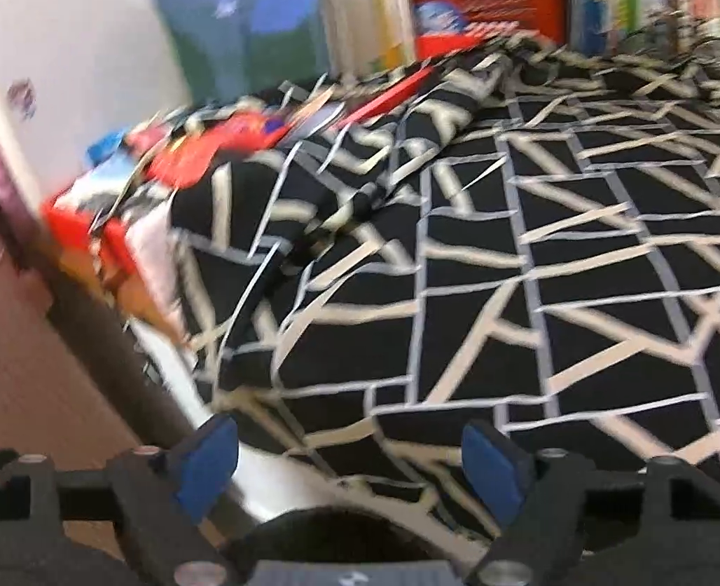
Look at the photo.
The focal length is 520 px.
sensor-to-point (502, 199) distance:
377 mm
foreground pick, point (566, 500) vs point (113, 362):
Point (566, 500)
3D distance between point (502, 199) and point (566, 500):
329 mm
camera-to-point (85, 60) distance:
483 mm
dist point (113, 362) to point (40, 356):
180 mm
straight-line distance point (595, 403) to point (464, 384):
66 mm
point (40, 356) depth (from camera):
483 mm
